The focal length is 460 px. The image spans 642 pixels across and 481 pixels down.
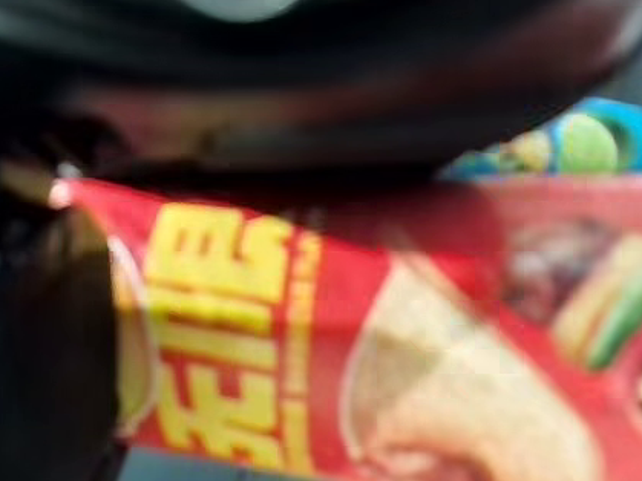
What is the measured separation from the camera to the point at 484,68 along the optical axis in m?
0.057

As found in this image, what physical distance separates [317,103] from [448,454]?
59mm

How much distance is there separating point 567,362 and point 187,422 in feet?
0.210

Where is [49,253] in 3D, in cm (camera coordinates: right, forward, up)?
(-3.7, 6.0, -0.2)

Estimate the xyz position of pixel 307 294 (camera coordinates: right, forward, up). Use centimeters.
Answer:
(-0.2, 7.4, -0.9)

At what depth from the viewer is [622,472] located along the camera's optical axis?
7.3cm

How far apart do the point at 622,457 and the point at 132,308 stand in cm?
8.2

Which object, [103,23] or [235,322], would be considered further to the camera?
[235,322]

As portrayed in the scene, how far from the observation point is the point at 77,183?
76mm

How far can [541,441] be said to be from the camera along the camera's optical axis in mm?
74

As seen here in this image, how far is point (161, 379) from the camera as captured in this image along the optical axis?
78mm

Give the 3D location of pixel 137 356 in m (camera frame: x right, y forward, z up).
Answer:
(-0.032, 0.077, -0.020)

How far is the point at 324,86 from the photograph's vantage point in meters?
0.056

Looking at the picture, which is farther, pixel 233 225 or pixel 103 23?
pixel 233 225

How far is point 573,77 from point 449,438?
0.055 m

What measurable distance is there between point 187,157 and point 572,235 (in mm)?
58

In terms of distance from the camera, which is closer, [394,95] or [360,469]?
[394,95]

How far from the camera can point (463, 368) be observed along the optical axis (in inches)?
2.95

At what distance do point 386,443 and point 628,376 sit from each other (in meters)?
0.038

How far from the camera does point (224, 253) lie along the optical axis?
74 millimetres

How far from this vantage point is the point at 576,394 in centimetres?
7.4
